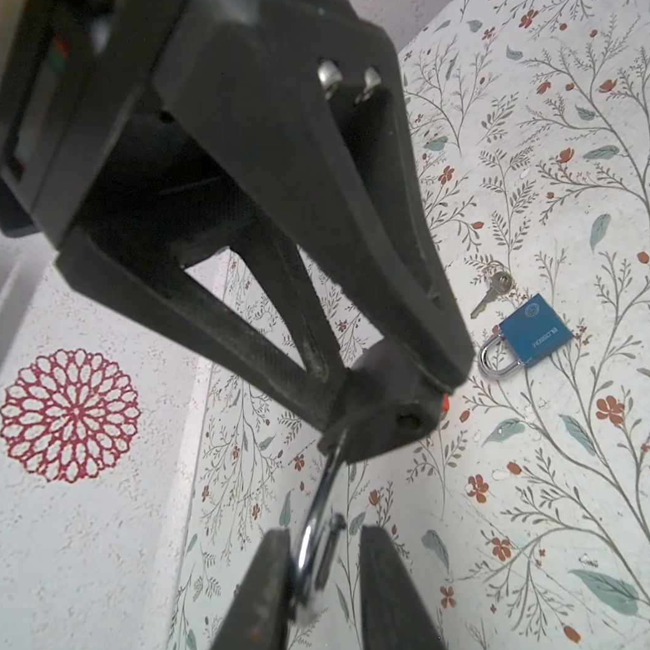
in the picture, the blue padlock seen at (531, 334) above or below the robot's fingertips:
above
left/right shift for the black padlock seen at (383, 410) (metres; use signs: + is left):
-0.013
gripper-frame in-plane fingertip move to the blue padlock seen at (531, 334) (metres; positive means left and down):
[-0.143, 0.052]
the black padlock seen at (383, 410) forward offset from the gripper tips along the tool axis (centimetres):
0.9
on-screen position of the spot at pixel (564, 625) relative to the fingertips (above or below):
below
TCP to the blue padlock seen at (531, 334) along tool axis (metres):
0.182
